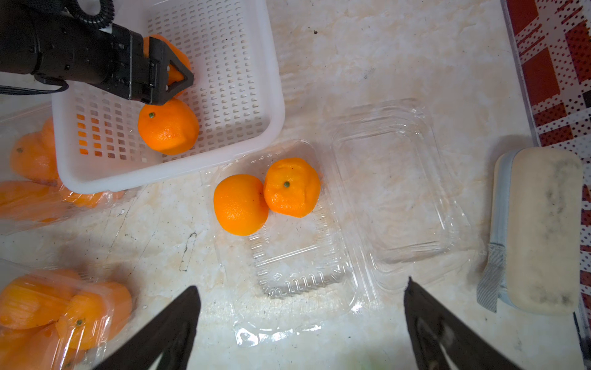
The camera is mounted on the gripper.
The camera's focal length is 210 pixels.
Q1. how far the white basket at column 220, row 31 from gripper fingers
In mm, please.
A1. Approx. 415 mm.

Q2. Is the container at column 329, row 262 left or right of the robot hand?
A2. Right.

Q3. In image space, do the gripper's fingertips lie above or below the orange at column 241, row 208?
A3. Below.

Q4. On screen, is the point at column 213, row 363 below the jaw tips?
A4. Yes.

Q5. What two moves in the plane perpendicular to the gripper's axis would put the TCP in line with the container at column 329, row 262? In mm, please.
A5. 45 mm right, then 141 mm down.

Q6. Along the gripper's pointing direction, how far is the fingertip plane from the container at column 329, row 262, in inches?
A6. Approx. 6.1 in.

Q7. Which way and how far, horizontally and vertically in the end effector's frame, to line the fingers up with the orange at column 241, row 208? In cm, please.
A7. 7.1 cm left, then 5.3 cm down.

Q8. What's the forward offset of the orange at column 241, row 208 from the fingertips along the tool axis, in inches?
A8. Approx. 6.0 in.

